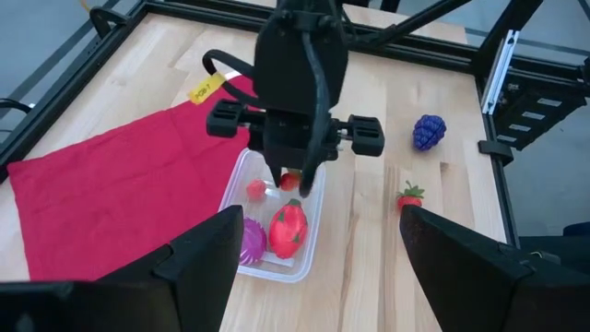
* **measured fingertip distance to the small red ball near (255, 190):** 32.1 cm
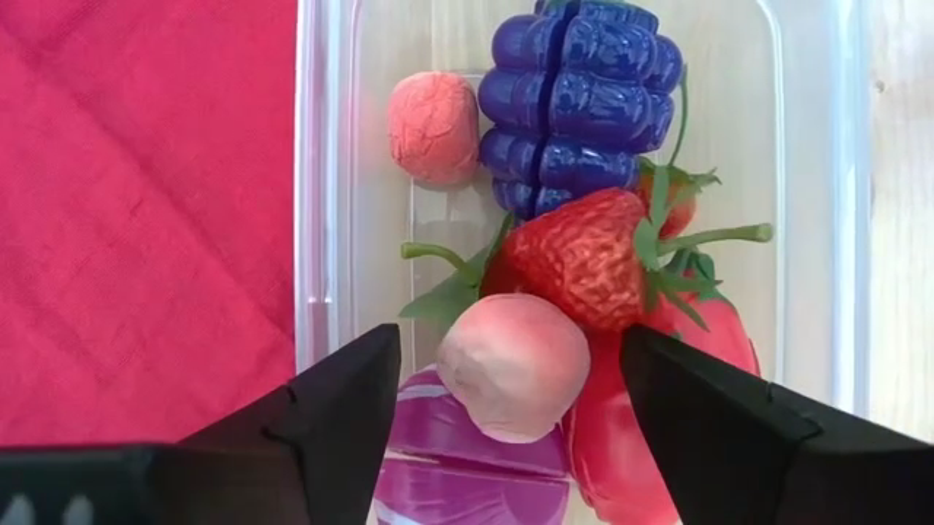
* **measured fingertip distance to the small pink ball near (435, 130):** 5.8 cm
